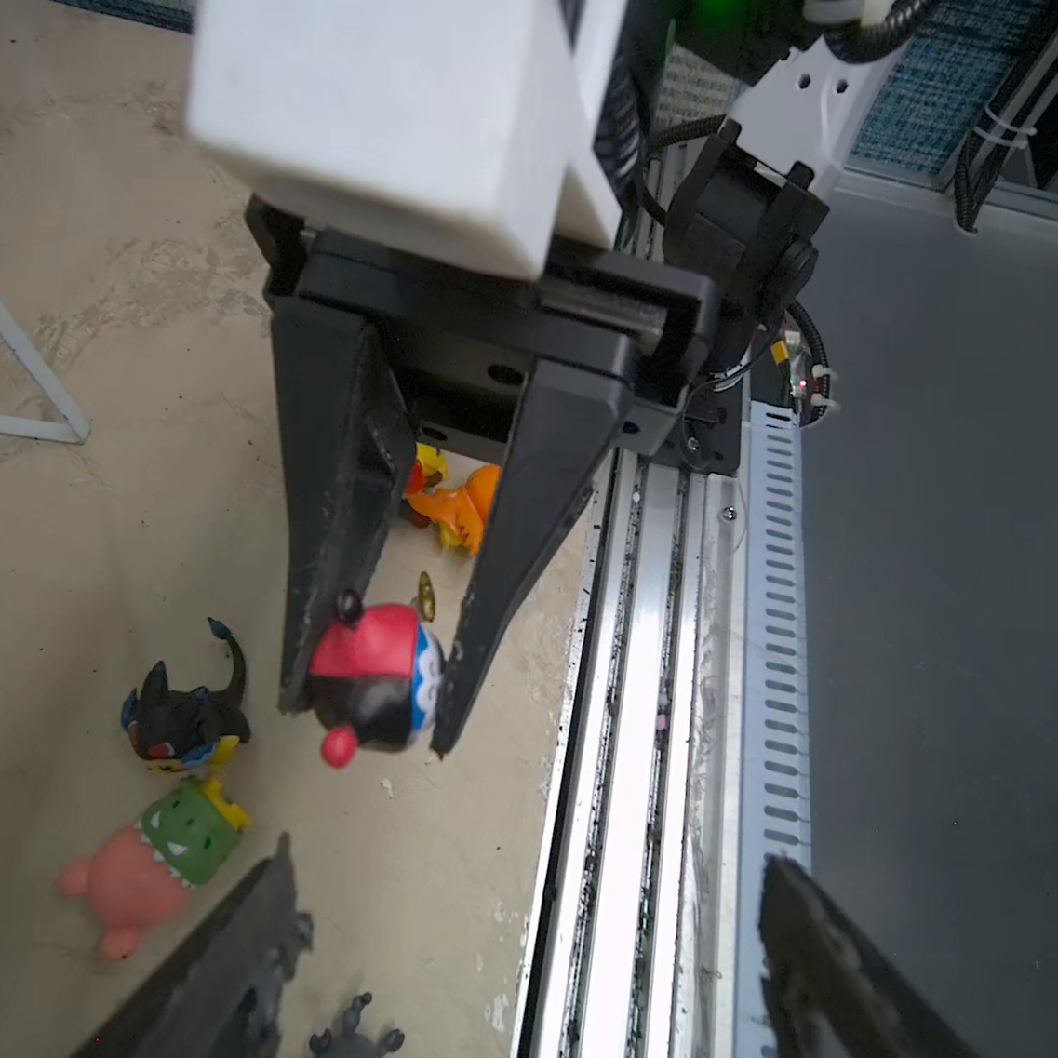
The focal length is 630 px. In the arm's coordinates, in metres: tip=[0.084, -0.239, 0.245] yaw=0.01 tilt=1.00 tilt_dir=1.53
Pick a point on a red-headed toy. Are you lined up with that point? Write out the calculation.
Red-headed toy: at (379, 661)
Going straight down, the gripper lands at: (487, 925)
Gap right in the picture ≈ -0.029 m
Gap up in the picture ≈ 0.040 m
Picture right, in the arm's axes = (cos(yaw), sin(yaw)) = (cos(0.01), sin(0.01)) = (1.000, 0.010)
Picture up, in the arm's axes = (-sin(yaw), cos(yaw)) = (-0.010, 1.000)
Move = gap right × picture right + gap up × picture up = -0.029 × (1.000, 0.010) + 0.040 × (-0.010, 1.000) = (-0.029, 0.040) m
New position = tip + move = (0.084, -0.239) + (-0.029, 0.040) = (0.055, -0.199) m
Length of the move = √((-0.029)² + 0.040²) = 0.049 m
Lined up (within 0.02 m)? 0.049 ≥ 0.02, so no
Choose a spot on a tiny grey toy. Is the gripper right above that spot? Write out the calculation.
Tiny grey toy: at (348, 1056)
Going straight down, the gripper lands at: (487, 925)
Gap right in the picture ≈ -0.054 m
Gap up in the picture ≈ -0.041 m
Picture right, in the arm's axes = (cos(yaw), sin(yaw)) = (cos(0.01), sin(0.01)) = (1.000, 0.010)
Picture up, in the arm's axes = (-sin(yaw), cos(yaw)) = (-0.010, 1.000)
Move = gap right × picture right + gap up × picture up = -0.054 × (1.000, 0.010) + (-0.041) × (-0.010, 1.000) = (-0.054, -0.042) m
New position = tip + move = (0.084, -0.239) + (-0.054, -0.042) = (0.030, -0.281) m
Length of the move = √((-0.054)² + (-0.042)²) = 0.068 m
Lined up (within 0.02 m)? 0.068 ≥ 0.02, so no
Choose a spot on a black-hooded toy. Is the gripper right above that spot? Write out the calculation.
Black-hooded toy: at (187, 730)
Going straight down, the gripper lands at: (487, 925)
Gap right in the picture ≈ -0.133 m
Gap up in the picture ≈ 0.069 m
Picture right, in the arm's axes = (cos(yaw), sin(yaw)) = (cos(0.01), sin(0.01)) = (1.000, 0.010)
Picture up, in the arm's axes = (-sin(yaw), cos(yaw)) = (-0.010, 1.000)
Move = gap right × picture right + gap up × picture up = -0.133 × (1.000, 0.010) + 0.069 × (-0.010, 1.000) = (-0.134, 0.068) m
New position = tip + move = (0.084, -0.239) + (-0.134, 0.068) = (-0.050, -0.171) m
Length of the move = √((-0.134)² + 0.068²) = 0.150 m
Lined up (within 0.02 m)? 0.150 ≥ 0.02, so no
